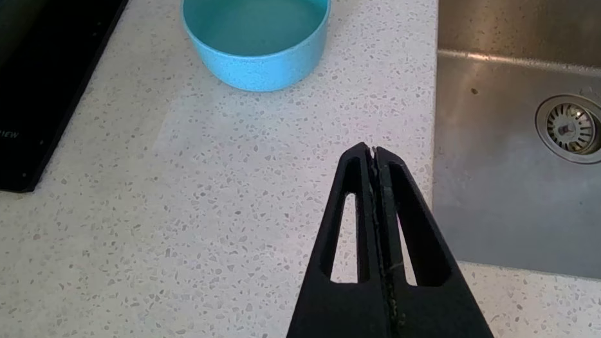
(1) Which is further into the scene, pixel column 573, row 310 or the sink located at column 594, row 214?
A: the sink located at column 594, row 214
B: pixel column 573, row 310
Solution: A
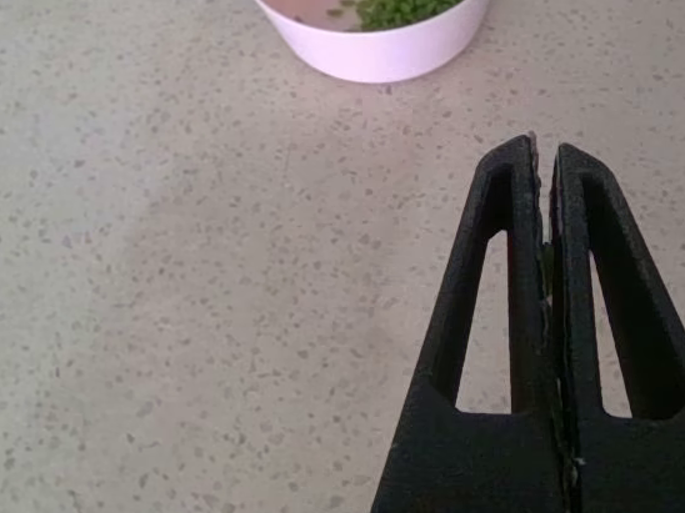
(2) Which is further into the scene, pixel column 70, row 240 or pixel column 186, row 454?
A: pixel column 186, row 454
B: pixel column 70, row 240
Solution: B
